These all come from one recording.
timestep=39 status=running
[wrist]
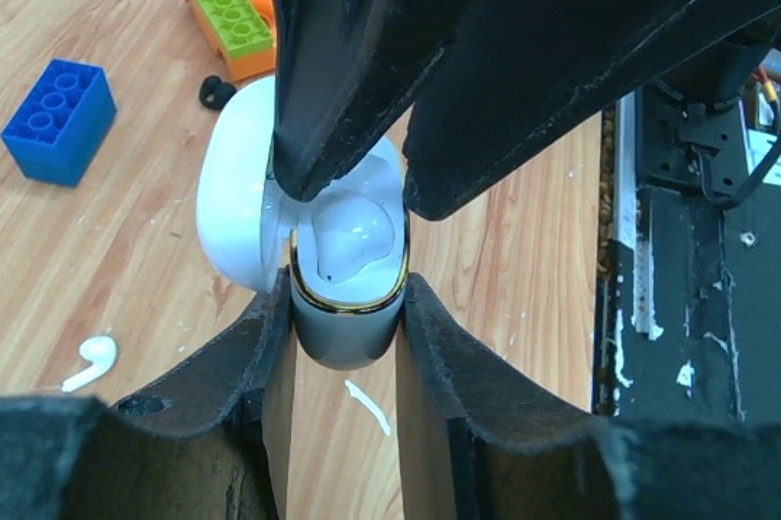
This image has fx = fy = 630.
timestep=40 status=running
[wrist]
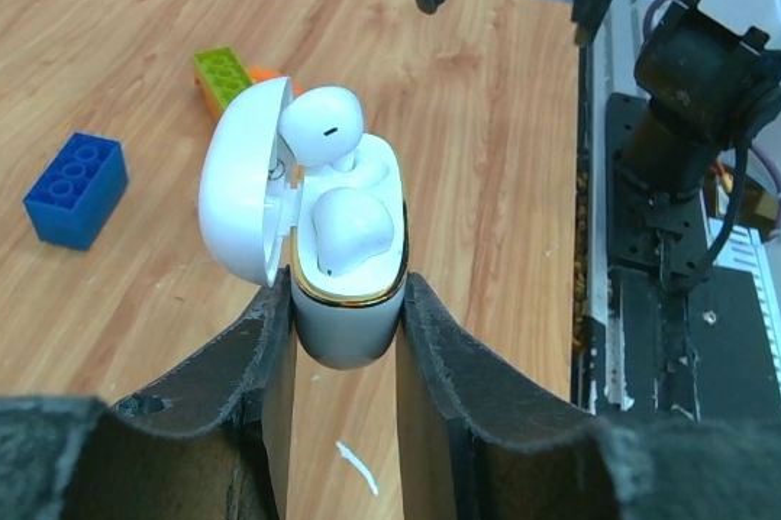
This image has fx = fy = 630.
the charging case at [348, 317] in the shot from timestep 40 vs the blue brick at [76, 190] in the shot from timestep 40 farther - The blue brick
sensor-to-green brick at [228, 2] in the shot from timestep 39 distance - 17.1 in
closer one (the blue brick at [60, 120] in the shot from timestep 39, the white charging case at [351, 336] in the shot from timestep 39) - The white charging case
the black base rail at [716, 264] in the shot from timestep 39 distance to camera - 14.5 in
